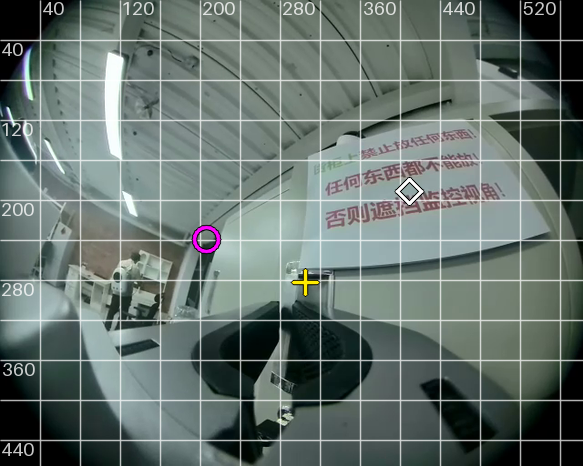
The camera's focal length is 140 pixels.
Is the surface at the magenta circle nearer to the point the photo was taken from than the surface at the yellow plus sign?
No
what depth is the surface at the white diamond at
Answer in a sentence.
The surface at the white diamond lies at roughly 10.6 centimetres from the camera.
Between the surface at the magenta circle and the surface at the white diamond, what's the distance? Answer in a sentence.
The actual distance between the surface at the magenta circle and the surface at the white diamond is close to 368.1 centimetres.
